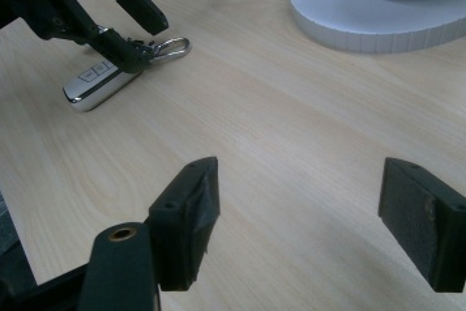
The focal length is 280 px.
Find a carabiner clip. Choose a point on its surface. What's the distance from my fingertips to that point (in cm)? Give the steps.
Where the fingertips would meet: at (296, 173), depth ≈ 11.2 cm
Carabiner clip: at (175, 49), depth ≈ 26.0 cm
Forward = object depth − fingertip depth = 26.0 − 11.2 = 14.8 cm
Right of the fingertips ≈ -9.9 cm
Down from the fingertips ≈ -10.6 cm
Straight-line distance = √(forward² + right² + down²) = √(14.8² + (-9.9)² + (-10.6)²) = 20.7 cm
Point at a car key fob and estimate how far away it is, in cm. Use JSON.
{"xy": [102, 81], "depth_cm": 23.4}
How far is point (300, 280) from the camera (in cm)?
13.5
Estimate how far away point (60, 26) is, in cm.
18.8
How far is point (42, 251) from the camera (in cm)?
17.5
